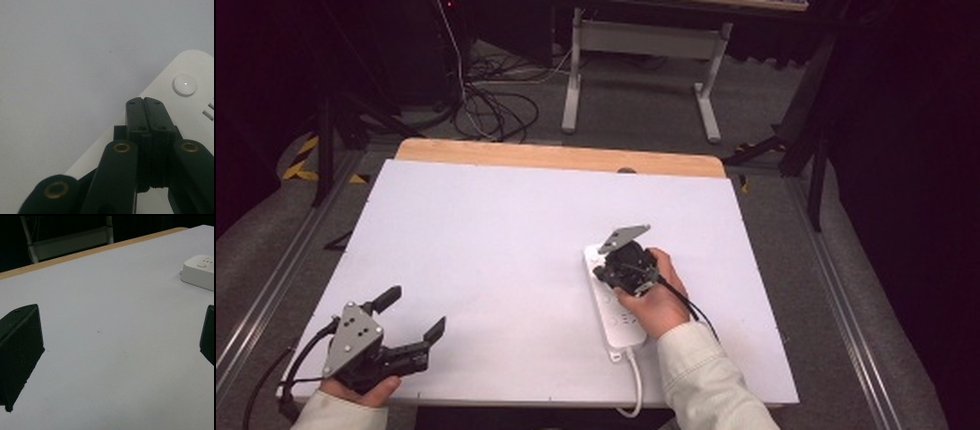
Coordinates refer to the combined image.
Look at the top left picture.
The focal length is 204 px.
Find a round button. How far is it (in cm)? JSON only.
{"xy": [184, 84], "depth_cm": 12.7}
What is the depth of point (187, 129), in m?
0.118
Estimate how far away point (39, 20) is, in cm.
18.2
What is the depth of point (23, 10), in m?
0.185
